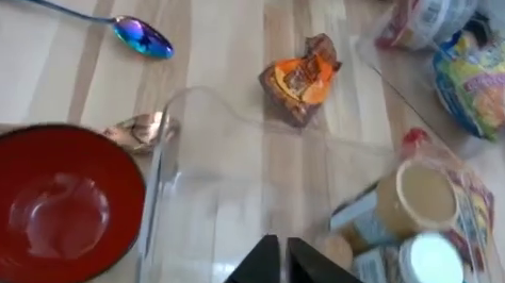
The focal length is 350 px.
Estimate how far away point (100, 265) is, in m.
0.219
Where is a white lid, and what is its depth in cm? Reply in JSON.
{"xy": [435, 269], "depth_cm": 23.9}
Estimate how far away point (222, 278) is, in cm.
30.2
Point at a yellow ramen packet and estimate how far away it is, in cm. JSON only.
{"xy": [487, 84], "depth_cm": 42.2}
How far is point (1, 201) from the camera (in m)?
0.231
